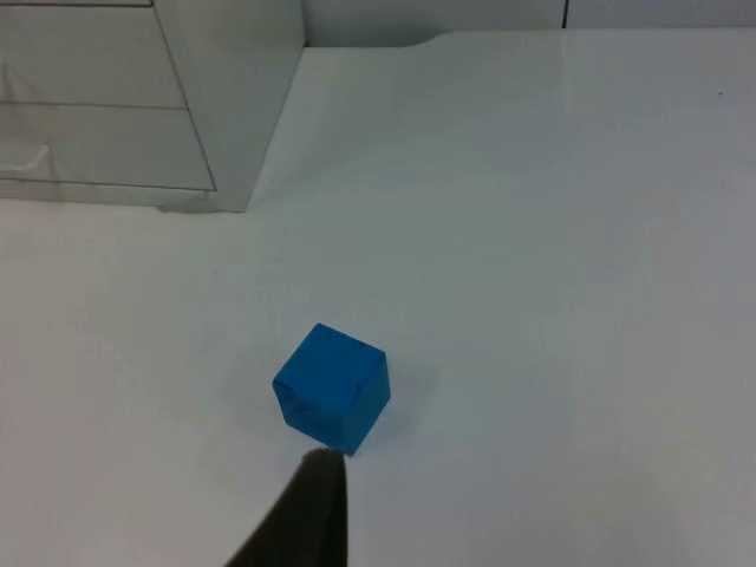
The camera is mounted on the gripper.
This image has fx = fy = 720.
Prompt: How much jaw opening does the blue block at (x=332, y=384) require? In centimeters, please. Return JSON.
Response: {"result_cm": 6.6}

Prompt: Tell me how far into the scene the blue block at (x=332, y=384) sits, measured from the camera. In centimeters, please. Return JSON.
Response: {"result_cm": 41.2}

